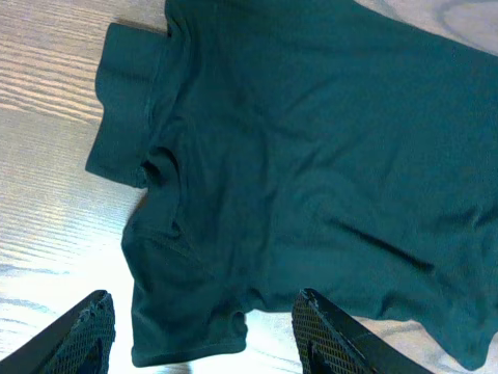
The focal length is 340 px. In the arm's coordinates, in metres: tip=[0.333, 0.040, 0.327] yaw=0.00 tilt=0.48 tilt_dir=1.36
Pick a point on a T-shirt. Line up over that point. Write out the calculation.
T-shirt: pixel (319, 131)
Spot straight below the gripper: (175, 218)
Error right in the picture ≈ 0.189 m
Error up in the picture ≈ 0.114 m
Picture right, in the arm's axes = (cos(yaw), sin(yaw)) = (cos(0.00), sin(0.00)) = (1.000, 0.000)
Picture up, in the arm's axes = (-sin(yaw), cos(yaw)) = (0.000, 1.000)
Move = error right × picture right + error up × picture up = 0.189 × (1.000, 0.000) + 0.114 × (0.000, 1.000) = (0.189, 0.114) m
Goal = tip + move = (0.333, 0.040) + (0.189, 0.114) = (0.522, 0.154) m
Distance to move = √(0.189² + 0.114²) = 0.221 m
Lined up before moving (within 0.02 m)? 0.221 ≥ 0.02, so no
